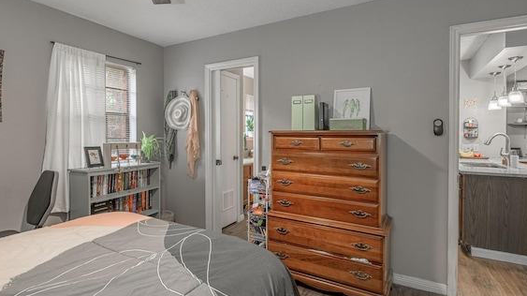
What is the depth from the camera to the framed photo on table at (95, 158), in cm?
311.3
